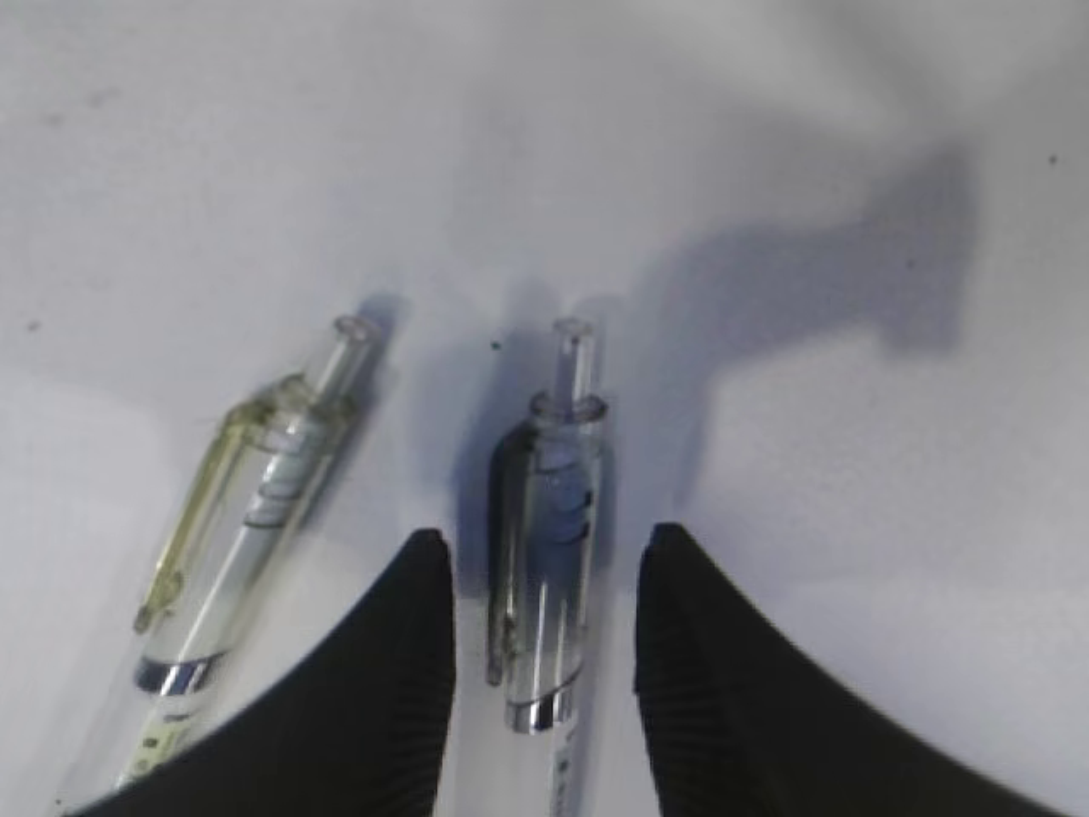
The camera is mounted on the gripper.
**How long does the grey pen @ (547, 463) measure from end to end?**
around 6.3 centimeters

